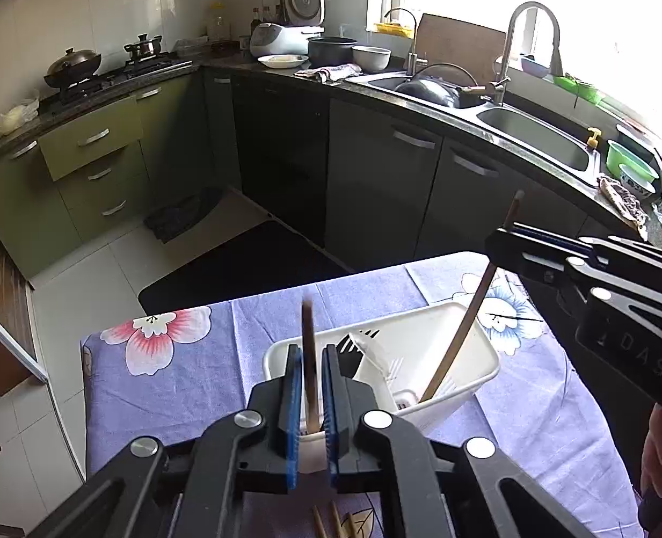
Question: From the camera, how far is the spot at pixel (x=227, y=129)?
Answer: 1494mm

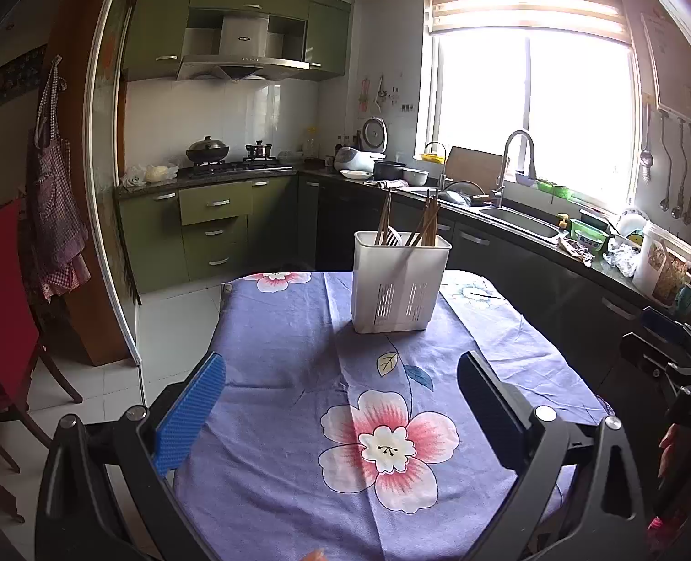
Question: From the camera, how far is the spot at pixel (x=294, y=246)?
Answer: 2202mm

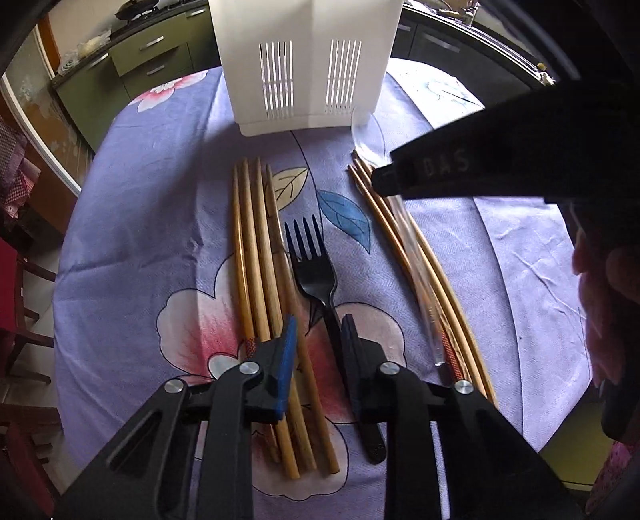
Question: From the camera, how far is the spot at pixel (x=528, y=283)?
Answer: 167mm

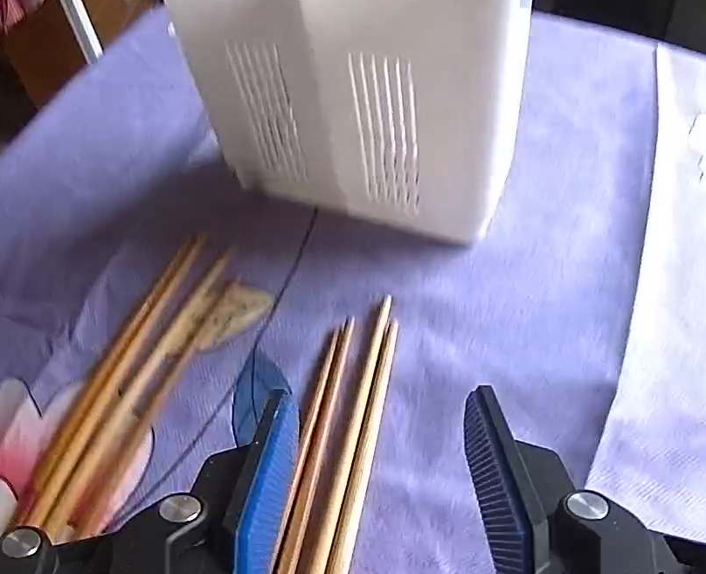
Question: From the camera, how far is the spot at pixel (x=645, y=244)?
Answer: 222mm

